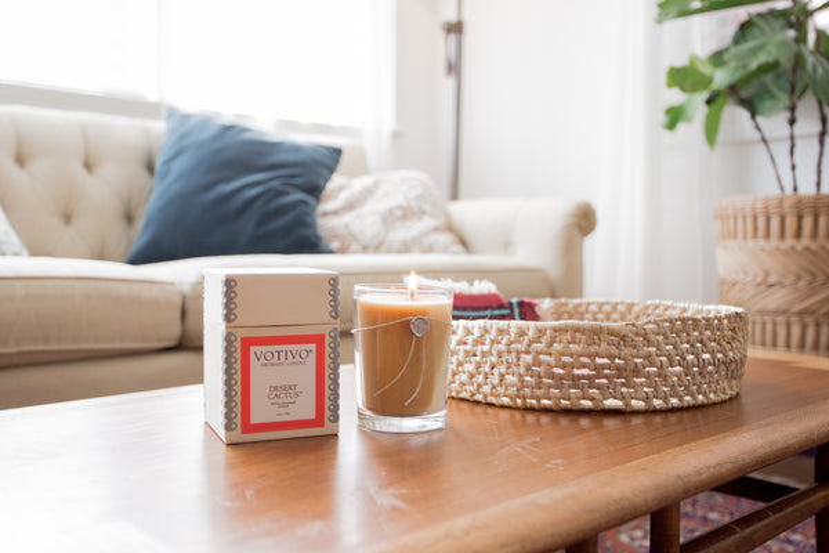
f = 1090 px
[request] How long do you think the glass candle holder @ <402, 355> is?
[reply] 10.9 centimeters
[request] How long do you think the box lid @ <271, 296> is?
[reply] 9.7 centimeters
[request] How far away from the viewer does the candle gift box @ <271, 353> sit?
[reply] 79.2 centimeters
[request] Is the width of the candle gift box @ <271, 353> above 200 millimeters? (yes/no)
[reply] no
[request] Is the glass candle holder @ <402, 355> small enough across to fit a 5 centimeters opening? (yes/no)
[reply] no
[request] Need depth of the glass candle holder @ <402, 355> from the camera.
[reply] 80.9 centimeters
